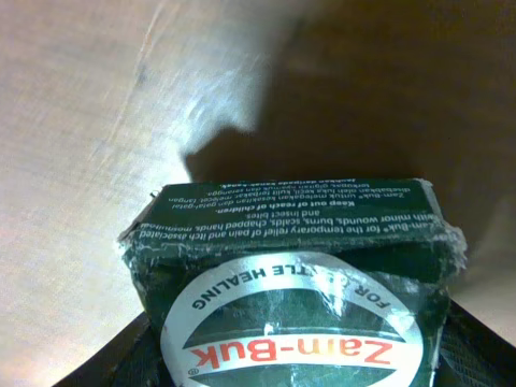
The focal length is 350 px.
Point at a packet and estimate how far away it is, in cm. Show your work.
Pixel: (292, 272)
Edge pixels: (134, 283), (445, 283)
Apparent size = 445 - 134 = 311 px
True size ≈ 5.7 cm
Depth = focal length × true size / apparent size = 350 × 5.7 / 311 = 6.4 cm
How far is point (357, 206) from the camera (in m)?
0.069
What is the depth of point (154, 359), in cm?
6.3
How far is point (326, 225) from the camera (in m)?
0.065
